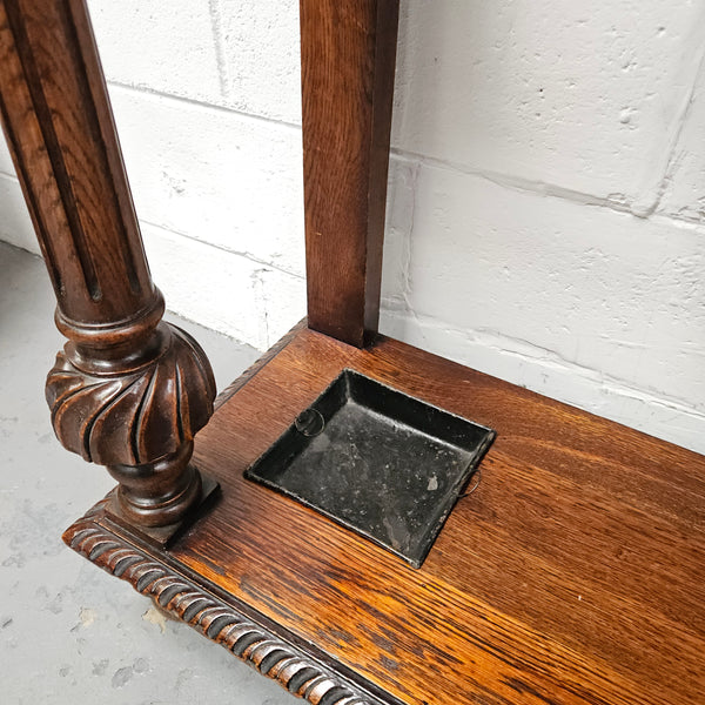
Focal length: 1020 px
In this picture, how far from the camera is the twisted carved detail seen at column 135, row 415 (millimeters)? The depth is 688 millimeters.
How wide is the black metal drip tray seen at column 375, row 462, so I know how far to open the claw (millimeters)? 179 millimeters, roughly.
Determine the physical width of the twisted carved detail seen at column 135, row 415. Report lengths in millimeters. Maybe 111 millimeters.
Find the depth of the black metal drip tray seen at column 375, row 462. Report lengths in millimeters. Close to 916 millimeters.
